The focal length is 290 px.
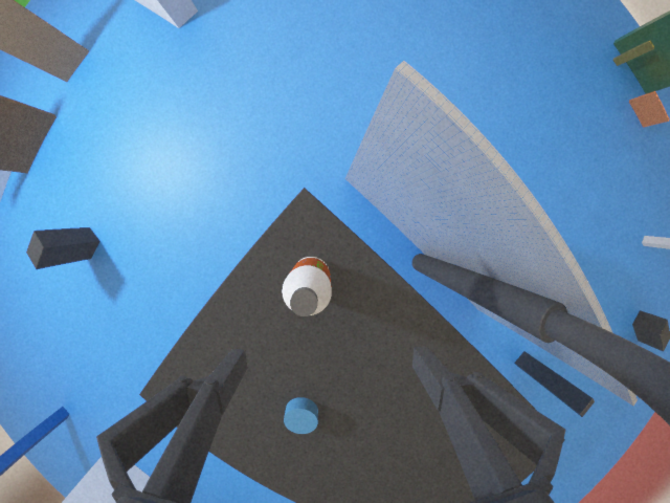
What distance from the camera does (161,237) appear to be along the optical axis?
1.393 metres

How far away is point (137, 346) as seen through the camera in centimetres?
144.9

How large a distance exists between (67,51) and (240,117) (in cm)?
150.8

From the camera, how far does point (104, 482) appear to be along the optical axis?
1.194m

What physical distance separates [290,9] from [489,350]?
2306mm

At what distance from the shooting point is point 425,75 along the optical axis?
4.432ft

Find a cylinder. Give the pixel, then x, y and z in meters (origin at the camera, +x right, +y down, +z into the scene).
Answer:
(300, 415), at (-0.060, 0.291, 0.467)

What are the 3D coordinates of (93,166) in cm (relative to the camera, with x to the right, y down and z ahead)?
(-148.2, -52.4, 133.2)

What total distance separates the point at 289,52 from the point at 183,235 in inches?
44.09

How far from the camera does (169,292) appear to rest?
1.424 metres

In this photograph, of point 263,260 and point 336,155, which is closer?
point 263,260

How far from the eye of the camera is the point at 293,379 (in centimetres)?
49.7

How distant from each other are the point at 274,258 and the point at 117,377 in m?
1.872

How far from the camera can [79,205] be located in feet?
4.433

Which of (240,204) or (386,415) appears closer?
(386,415)

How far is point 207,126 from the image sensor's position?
1344 mm

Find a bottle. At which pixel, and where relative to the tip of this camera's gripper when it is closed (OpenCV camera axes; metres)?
[305,281], offset (-0.031, -0.031, 0.168)

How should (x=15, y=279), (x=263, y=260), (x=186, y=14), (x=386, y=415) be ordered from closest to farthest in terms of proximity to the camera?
(x=263, y=260), (x=386, y=415), (x=186, y=14), (x=15, y=279)

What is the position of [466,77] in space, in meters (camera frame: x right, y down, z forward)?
(0.745, -0.988, 1.355)
